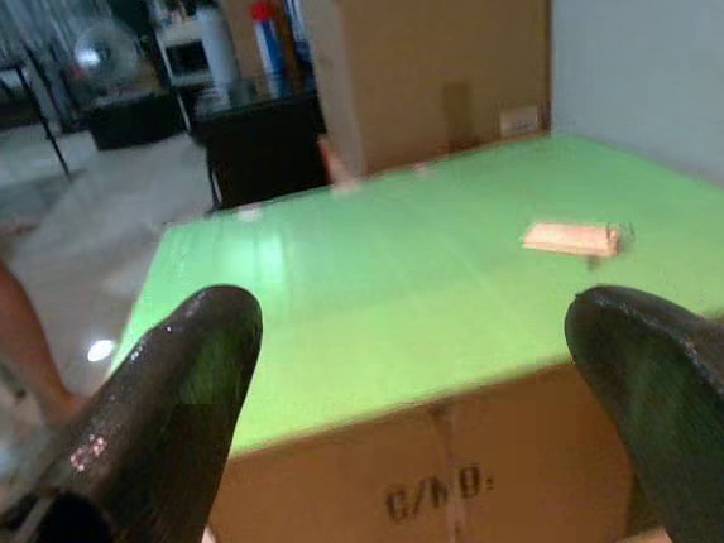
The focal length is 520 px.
- Depth estimate for the surface at (29, 370), please.
[1] 1.039 meters
[2] 0.629 meters
- 1
- In the actual world, the surface at (392, 169) is how far from the surface at (29, 370)?
[1] 0.403 meters
[2] 0.828 meters
- 2
- Depth of the surface at (634, 153) from the viewer?
[1] 1.442 meters
[2] 6.758 meters
[3] 0.666 meters
[4] 3.121 meters
- 3
- Of the surface at (185, 307) and the surface at (392, 169), which one is farther from the camera?
[1] the surface at (392, 169)
[2] the surface at (185, 307)
- 1
- Relative to the surface at (450, 236), how far back does the surface at (10, 327) sit?
[1] 0.208 meters
[2] 0.454 meters
- 2
- What's the depth to the surface at (248, 212)?
[1] 0.727 meters
[2] 1.197 meters
- 1
